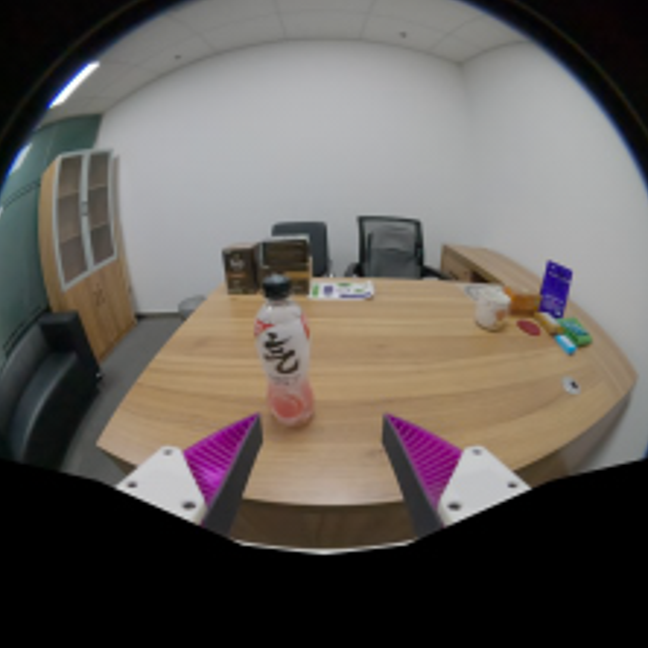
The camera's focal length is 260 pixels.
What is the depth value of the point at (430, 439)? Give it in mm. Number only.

110

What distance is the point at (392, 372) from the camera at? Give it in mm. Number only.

450

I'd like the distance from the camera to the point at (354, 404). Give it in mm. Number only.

385

